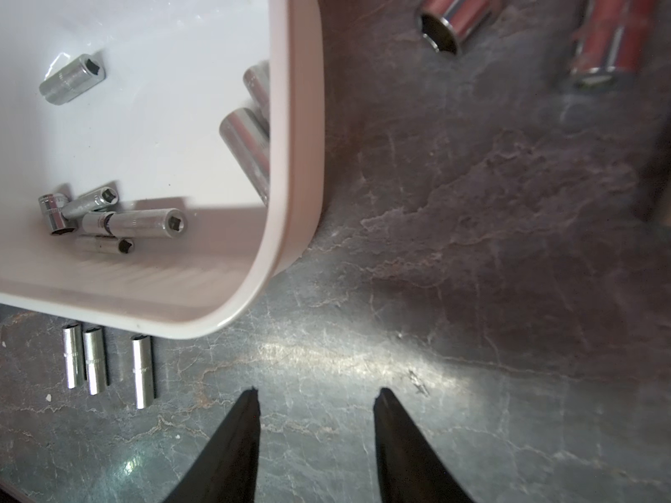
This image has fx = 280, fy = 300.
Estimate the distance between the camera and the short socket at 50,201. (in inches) about 8.2 in
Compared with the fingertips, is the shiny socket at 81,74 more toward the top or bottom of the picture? top
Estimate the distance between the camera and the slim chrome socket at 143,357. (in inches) about 7.7 in
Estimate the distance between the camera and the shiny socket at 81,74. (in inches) about 7.4 in
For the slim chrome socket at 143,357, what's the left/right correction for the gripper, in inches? 4.6 in to the left
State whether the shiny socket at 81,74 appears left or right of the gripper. left
